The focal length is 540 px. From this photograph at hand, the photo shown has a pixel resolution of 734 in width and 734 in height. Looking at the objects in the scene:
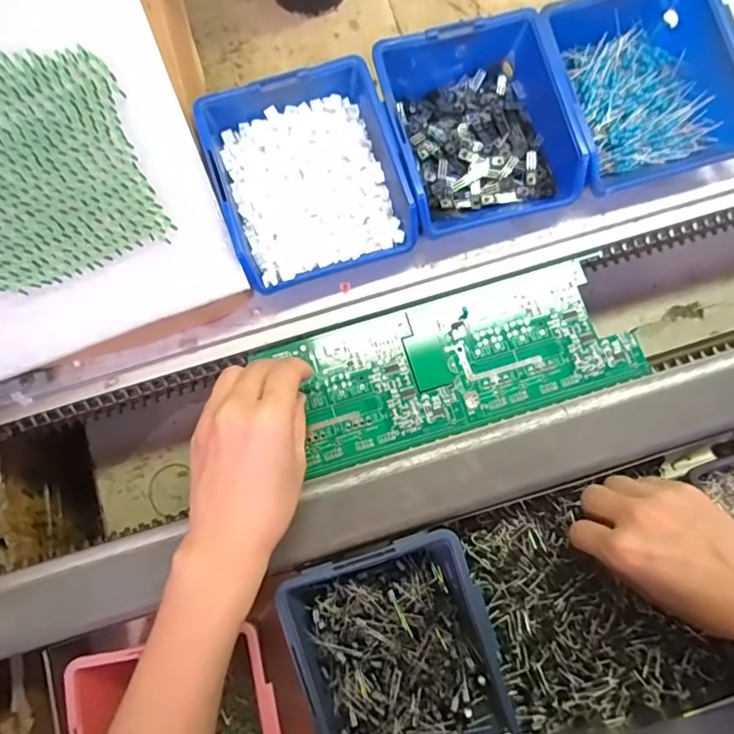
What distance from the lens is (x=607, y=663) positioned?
35.8cm

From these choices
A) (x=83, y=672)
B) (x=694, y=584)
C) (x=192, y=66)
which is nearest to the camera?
(x=694, y=584)

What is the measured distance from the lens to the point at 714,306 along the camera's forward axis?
1.603ft

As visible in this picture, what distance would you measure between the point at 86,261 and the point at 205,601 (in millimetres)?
215

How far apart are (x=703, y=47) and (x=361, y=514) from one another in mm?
399

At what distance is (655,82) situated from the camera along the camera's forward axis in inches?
15.37

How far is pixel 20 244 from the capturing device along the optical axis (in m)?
0.331

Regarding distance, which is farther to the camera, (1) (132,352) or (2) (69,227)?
(1) (132,352)

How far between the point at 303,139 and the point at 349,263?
0.094m

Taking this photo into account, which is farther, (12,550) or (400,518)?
(12,550)

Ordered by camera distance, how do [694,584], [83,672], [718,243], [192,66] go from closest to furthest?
1. [694,584]
2. [83,672]
3. [192,66]
4. [718,243]

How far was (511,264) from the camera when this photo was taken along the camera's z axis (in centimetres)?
38.8

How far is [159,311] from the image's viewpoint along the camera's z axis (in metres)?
0.335

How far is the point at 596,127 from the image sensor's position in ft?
1.281

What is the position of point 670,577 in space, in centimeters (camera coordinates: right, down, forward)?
(16.7, 11.5, 29.6)

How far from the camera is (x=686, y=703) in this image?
1.132ft

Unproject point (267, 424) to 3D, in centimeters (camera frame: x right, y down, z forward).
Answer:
(-5.4, 3.1, 29.1)

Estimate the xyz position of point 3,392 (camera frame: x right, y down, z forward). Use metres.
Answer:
(-0.245, 0.017, 0.362)

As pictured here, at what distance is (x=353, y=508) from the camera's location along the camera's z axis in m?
0.348

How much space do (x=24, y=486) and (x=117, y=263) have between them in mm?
232

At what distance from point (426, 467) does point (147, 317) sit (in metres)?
0.202

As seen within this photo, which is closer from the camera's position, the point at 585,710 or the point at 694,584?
the point at 694,584
